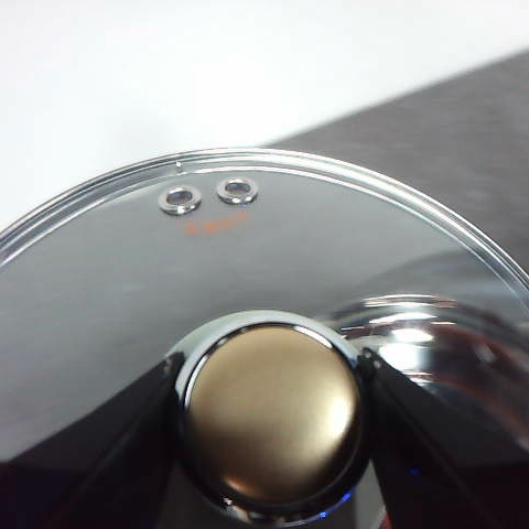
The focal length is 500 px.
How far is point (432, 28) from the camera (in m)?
0.840
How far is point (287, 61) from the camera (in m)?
0.774
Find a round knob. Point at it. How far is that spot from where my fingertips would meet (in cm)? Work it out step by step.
Where the fingertips would meet: at (271, 366), depth ≈ 13.3 cm
Round knob: at (274, 413), depth ≈ 10.5 cm
Ahead = object depth − fingertip depth = 10.5 − 13.3 = -2.8 cm
Right of the fingertips ≈ 0.1 cm
Down from the fingertips ≈ 0.4 cm
Total distance = √(ahead² + right² + down²) = √((-2.8)² + 0.1² + 0.4²) = 2.8 cm
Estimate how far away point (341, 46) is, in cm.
79.5
